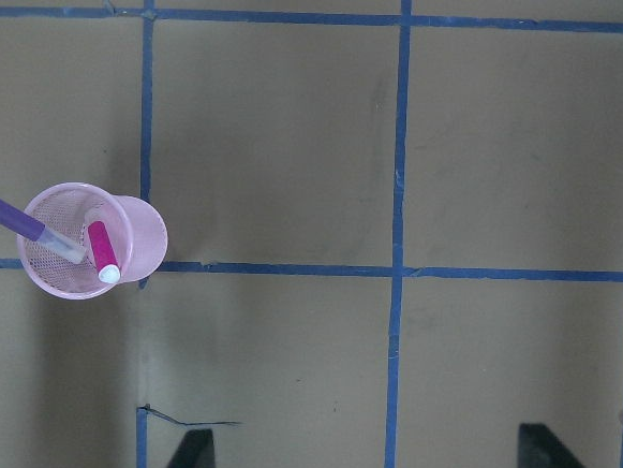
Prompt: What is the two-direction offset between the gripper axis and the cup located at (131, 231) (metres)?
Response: The in-plane displacement from the gripper axis to the cup located at (131, 231) amounts to 0.163 m to the left and 0.053 m up.

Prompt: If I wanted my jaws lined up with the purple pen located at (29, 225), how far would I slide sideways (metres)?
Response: 0.217 m to the left to line up with the purple pen located at (29, 225).

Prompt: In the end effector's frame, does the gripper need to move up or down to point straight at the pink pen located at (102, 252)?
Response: For pointing at the pink pen located at (102, 252), the required vertical shift in the gripper's own frame is up.

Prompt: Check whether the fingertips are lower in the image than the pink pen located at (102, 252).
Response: Yes.

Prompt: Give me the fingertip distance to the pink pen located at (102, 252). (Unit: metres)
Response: It measures 0.294 m.

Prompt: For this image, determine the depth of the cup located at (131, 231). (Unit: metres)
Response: Its depth is about 0.386 m.

